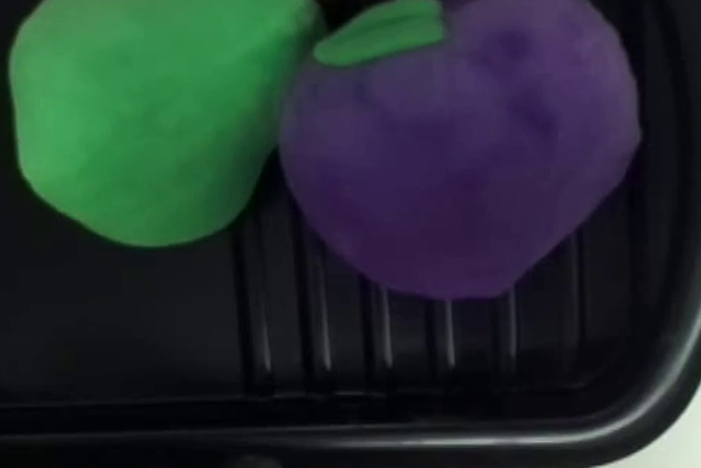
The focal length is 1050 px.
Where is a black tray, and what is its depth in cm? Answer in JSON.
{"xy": [29, 351], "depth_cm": 30.4}
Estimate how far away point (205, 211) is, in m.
0.27
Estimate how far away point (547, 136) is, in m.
0.22
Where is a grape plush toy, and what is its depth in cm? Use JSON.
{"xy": [461, 129], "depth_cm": 21.5}
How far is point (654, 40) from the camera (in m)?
0.26
